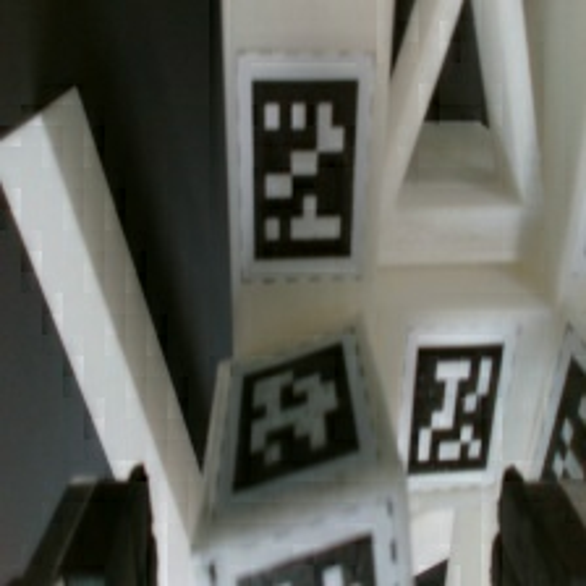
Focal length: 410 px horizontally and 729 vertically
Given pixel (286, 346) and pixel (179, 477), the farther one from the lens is pixel (179, 477).
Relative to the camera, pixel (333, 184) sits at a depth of 7.9cm.
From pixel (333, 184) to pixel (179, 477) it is 14.9cm.
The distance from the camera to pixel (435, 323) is 8.9cm.
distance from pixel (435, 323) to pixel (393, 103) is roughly 2.8cm
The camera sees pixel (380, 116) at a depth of 7.7cm.
